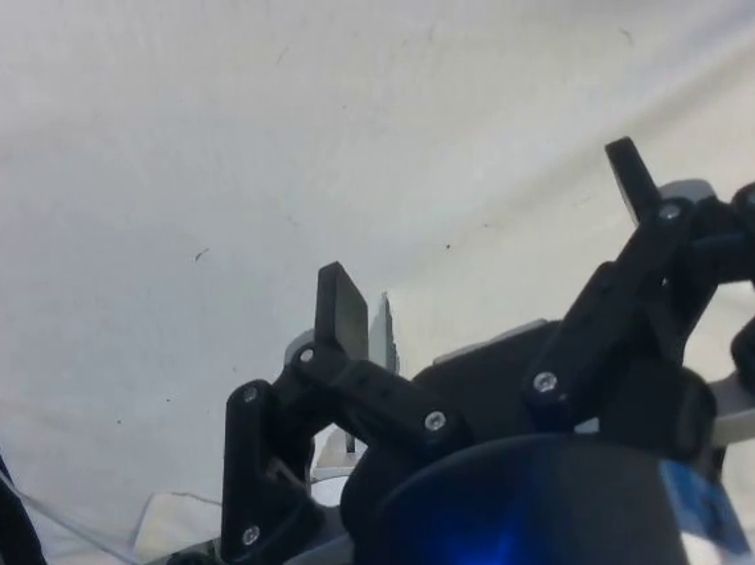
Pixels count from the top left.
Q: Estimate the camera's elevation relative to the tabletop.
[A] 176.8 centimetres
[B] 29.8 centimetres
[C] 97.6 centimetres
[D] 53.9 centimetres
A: [D] 53.9 centimetres
